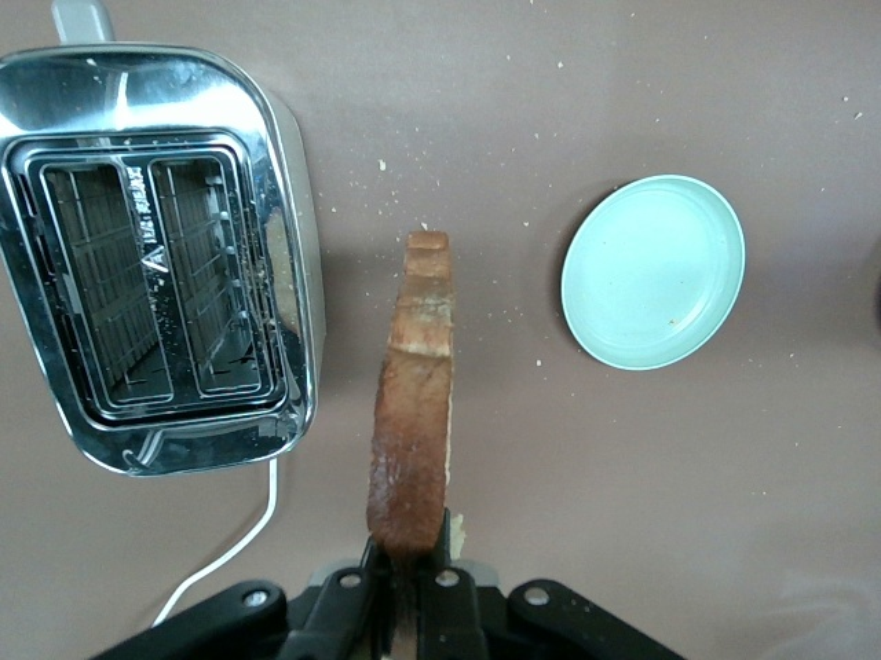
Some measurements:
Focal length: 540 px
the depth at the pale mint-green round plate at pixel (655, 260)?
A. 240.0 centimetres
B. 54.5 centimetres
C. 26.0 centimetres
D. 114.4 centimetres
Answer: B.
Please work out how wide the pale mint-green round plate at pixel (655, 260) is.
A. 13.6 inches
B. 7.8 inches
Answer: B.
